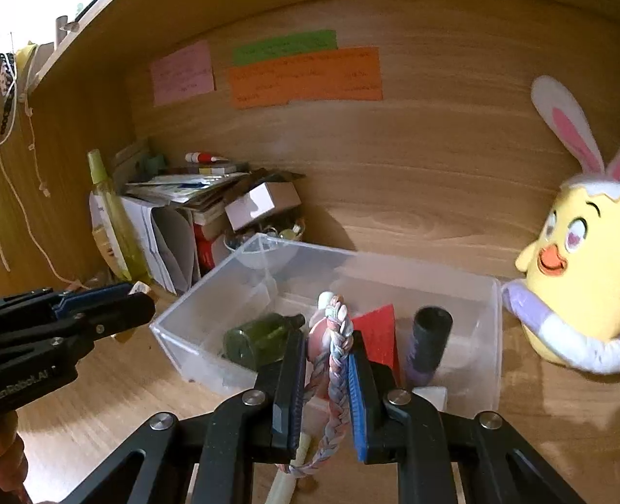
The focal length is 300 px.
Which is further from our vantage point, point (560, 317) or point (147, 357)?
point (147, 357)

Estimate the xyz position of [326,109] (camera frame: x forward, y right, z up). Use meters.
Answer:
(0.334, 0.018, 0.173)

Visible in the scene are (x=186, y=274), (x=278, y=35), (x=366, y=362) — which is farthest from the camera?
(x=186, y=274)

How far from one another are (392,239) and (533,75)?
27.5 centimetres

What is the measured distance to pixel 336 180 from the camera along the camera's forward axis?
0.378m

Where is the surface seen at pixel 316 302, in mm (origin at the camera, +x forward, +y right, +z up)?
(336, 7, -57)

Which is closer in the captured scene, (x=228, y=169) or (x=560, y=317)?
(x=560, y=317)

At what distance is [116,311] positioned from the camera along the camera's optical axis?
0.441ft

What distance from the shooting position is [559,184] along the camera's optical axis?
243mm

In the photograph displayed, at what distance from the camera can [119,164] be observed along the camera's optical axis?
1.311 ft

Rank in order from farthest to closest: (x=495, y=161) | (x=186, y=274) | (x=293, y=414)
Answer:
(x=186, y=274)
(x=495, y=161)
(x=293, y=414)

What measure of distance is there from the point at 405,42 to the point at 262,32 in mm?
181

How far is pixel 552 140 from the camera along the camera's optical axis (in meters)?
0.226

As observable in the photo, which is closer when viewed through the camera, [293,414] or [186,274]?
[293,414]

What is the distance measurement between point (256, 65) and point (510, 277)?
1.418ft

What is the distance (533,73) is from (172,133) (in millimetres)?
530

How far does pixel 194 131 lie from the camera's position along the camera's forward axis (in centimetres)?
43.3

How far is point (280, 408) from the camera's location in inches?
2.90

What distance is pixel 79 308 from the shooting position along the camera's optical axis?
0.136 metres

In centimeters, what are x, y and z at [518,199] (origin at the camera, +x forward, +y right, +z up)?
(27.9, 23.8, 6.3)

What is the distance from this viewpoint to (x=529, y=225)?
0.285 m

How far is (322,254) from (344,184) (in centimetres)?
12.0

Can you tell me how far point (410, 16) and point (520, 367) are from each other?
1.230 ft
